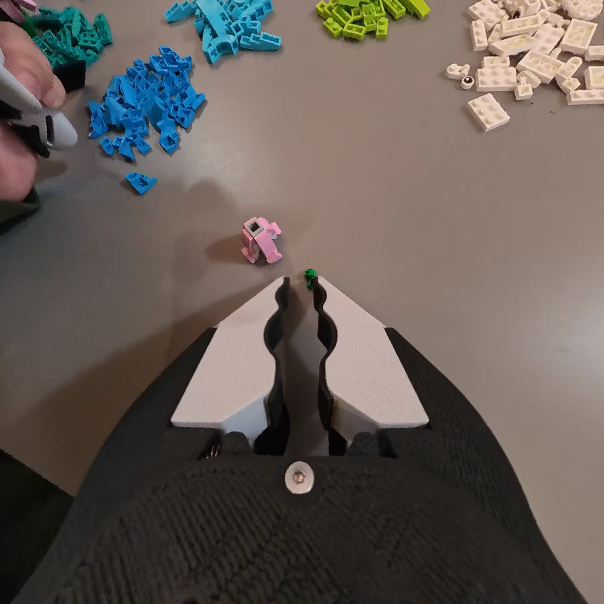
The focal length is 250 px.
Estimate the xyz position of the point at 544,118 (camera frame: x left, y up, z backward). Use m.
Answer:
(-0.158, 0.120, -0.166)

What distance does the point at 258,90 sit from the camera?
0.194m

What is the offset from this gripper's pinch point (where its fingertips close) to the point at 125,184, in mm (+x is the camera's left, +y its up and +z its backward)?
(129, 73, -33)

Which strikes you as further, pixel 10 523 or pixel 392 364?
pixel 10 523

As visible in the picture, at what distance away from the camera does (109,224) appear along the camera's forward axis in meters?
0.179

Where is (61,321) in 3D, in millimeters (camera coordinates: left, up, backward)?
(157, -13, -165)

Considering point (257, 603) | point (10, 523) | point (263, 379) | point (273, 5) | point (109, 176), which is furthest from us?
point (273, 5)

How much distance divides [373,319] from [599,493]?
14.0cm

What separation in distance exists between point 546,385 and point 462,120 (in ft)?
0.561

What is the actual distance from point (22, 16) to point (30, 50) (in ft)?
0.557

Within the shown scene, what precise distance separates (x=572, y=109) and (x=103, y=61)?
0.360 meters

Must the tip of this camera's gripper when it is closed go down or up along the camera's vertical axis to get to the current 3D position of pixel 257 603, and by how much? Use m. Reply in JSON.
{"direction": "down", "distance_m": 0.057}

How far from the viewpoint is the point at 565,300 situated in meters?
0.139

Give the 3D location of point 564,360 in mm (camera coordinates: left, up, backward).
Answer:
(-138, -31, -133)

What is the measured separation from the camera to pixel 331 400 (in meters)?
0.070

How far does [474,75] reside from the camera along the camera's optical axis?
7.02 inches

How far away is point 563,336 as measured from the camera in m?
0.135

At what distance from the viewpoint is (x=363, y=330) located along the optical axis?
9.4cm

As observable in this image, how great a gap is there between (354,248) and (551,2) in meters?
0.232

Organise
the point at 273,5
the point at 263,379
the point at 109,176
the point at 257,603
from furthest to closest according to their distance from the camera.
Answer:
the point at 273,5 > the point at 109,176 > the point at 263,379 > the point at 257,603

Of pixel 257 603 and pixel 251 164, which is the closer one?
pixel 257 603

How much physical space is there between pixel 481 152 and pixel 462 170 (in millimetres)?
18

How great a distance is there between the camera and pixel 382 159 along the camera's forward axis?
0.170m

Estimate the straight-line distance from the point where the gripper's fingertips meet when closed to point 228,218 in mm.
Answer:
68

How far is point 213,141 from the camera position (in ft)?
0.614

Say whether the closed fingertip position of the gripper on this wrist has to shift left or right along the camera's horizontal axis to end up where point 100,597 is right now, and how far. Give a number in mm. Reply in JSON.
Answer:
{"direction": "left", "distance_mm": 29}

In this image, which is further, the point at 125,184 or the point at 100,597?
the point at 125,184
